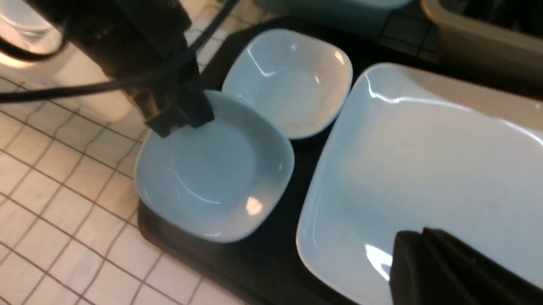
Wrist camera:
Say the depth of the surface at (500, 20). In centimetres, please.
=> Approximately 42.8 centimetres.
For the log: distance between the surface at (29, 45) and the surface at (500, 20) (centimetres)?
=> That's roughly 52.5 centimetres.
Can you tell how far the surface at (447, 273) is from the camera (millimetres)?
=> About 88 millimetres from the camera.
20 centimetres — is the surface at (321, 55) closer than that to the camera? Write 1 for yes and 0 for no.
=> 0
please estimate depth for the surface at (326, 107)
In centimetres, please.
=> The camera is 40.4 centimetres from the surface at (326, 107).
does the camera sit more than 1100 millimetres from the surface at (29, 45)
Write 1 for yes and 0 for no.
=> 0
